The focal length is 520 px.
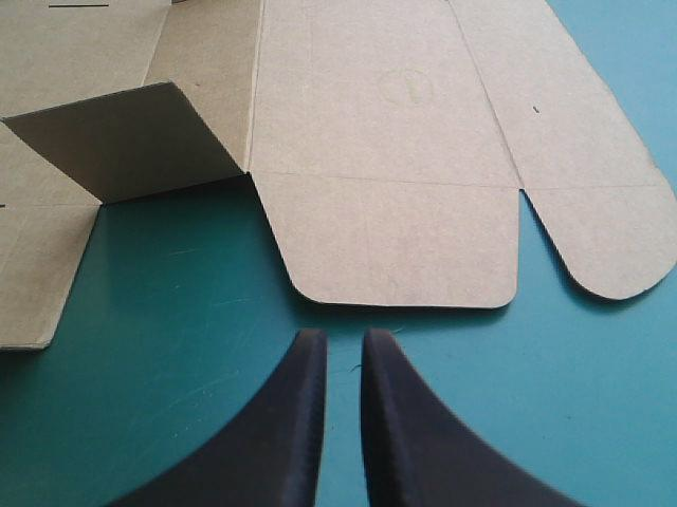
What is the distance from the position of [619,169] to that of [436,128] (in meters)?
0.128

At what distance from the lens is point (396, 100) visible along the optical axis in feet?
1.348

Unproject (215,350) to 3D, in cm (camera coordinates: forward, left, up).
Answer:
(27.1, 6.3, -6.3)

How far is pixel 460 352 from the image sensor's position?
0.270 metres

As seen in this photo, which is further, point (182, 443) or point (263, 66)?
point (263, 66)

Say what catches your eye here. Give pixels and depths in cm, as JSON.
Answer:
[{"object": "rounded ear", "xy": [609, 238], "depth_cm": 32.1}]

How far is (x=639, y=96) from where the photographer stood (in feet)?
1.376

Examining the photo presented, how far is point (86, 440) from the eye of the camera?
0.790ft

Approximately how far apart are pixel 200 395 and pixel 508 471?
0.696 feet

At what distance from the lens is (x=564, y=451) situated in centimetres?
23.8

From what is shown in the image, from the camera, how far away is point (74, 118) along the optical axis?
10.08 inches

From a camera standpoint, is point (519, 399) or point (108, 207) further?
point (108, 207)

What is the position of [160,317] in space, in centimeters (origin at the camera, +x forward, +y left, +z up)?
(28.3, 9.6, -4.8)

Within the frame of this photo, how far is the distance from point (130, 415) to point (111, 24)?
1.261 ft

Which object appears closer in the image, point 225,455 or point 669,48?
point 225,455

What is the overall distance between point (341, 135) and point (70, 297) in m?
0.204

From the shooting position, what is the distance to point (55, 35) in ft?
1.557

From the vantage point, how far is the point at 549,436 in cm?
24.2
